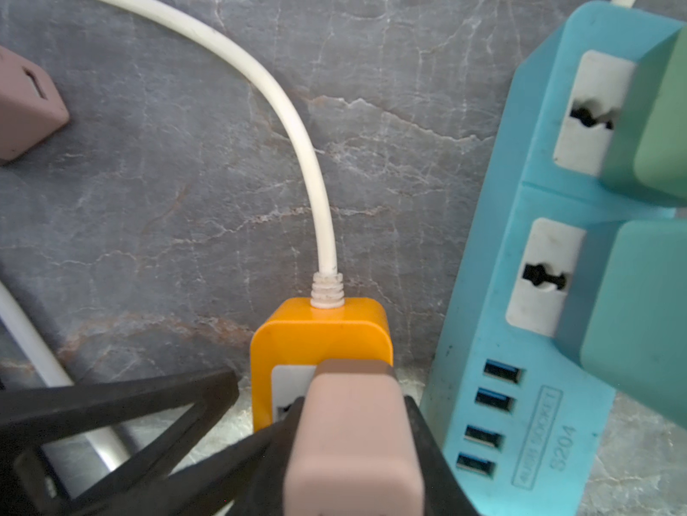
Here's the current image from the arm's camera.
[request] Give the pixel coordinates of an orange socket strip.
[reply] (322, 330)
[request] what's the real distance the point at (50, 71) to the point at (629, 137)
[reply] 0.221 metres
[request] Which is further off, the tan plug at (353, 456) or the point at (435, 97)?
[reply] The point at (435, 97)
